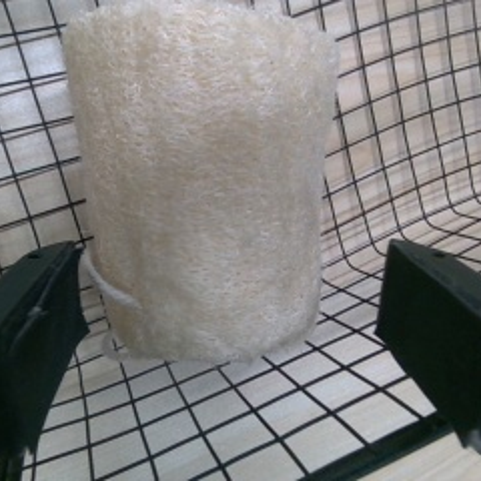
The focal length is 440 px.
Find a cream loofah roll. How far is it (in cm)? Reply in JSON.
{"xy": [199, 181], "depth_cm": 8.4}
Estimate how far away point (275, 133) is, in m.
0.086
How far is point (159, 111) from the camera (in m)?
0.082
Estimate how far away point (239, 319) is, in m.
0.092
